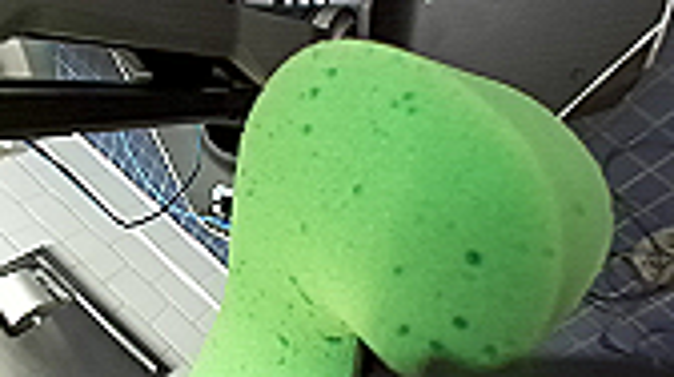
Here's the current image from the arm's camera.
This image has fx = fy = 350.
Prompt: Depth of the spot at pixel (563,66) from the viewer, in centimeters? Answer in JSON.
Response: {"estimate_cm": 29.6}

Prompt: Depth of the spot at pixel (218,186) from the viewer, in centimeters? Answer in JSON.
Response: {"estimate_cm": 48.5}

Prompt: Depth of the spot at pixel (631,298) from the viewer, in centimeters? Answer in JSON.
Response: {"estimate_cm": 62.4}

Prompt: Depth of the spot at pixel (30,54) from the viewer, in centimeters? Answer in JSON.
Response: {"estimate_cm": 49.9}

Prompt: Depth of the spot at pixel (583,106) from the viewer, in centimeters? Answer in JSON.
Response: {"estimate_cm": 30.5}

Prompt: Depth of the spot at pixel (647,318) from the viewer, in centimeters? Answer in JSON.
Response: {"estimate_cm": 62.7}

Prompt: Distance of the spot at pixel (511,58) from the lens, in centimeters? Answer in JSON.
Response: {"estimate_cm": 30.9}

